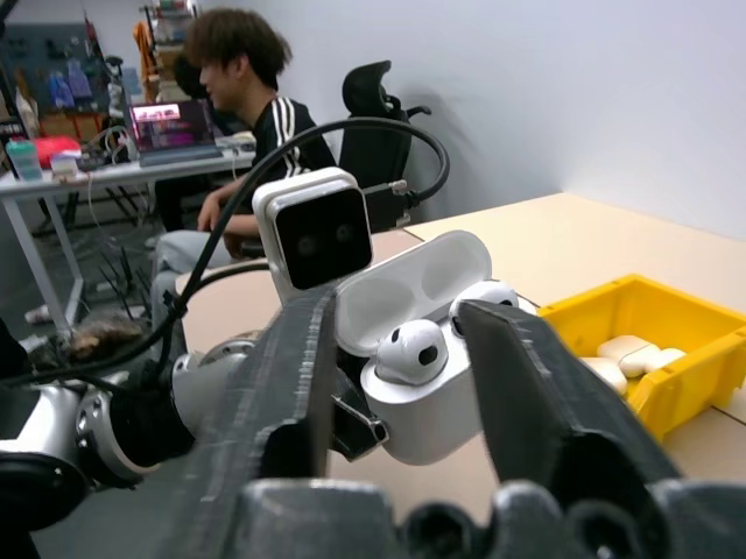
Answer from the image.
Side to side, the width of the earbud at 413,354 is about 2.6cm.
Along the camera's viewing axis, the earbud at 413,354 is 16.4cm out.
